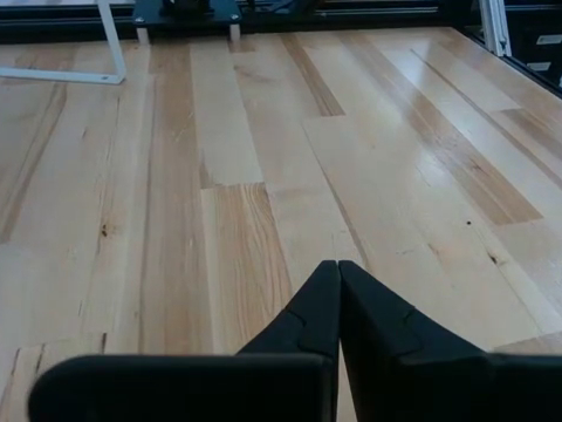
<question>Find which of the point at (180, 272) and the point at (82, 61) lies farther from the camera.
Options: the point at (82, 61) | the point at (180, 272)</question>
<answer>the point at (82, 61)</answer>
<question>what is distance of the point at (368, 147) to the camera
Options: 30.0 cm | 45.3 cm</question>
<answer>30.0 cm</answer>
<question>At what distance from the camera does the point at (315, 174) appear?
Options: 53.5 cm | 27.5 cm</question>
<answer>27.5 cm</answer>
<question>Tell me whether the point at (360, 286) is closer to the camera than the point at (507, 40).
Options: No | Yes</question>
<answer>Yes</answer>
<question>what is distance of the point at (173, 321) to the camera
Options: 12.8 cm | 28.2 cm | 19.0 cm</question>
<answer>19.0 cm</answer>
